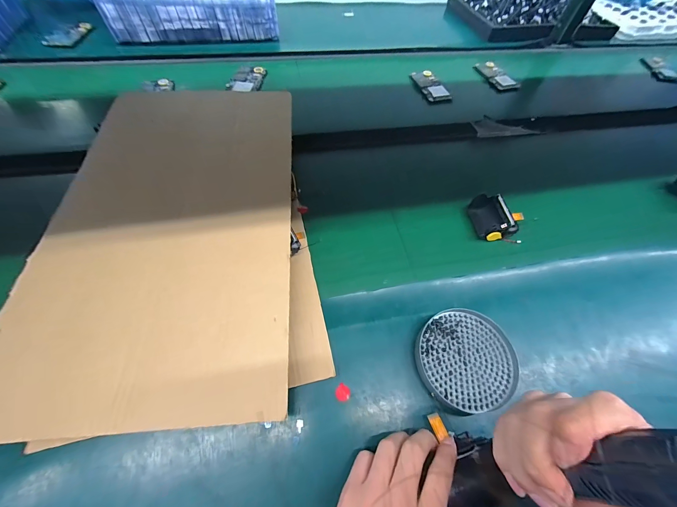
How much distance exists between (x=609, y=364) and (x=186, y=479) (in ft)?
1.620

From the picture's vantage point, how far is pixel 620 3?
96.0 centimetres

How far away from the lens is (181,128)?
0.476 m

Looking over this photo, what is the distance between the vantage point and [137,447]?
0.278 m

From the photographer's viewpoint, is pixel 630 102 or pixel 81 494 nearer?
pixel 81 494

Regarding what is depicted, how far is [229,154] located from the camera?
1.714ft

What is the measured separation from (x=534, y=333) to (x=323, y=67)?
2.337 feet

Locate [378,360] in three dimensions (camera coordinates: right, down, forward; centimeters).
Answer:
(4.7, 12.6, 33.7)

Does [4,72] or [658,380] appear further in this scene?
[4,72]

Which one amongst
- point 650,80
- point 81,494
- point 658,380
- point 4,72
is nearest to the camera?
point 81,494

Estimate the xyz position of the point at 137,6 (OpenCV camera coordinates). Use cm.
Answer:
(-42.6, -52.2, 60.1)

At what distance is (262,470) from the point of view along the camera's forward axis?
0.279m

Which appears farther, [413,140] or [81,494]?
[413,140]

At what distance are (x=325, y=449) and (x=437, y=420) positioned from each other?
0.398 ft

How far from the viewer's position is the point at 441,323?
0.354 metres

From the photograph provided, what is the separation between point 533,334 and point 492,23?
2.872 feet

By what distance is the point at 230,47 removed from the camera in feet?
2.222

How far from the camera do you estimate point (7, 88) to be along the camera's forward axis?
1.728ft

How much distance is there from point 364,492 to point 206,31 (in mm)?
906

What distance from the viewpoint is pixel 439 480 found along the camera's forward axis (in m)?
0.238

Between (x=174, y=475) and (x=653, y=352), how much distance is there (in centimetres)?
57.3

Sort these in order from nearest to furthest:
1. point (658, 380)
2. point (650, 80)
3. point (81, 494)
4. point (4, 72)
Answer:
1. point (81, 494)
2. point (658, 380)
3. point (4, 72)
4. point (650, 80)

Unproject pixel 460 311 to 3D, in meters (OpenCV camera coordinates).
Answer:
(0.157, 0.074, 0.365)
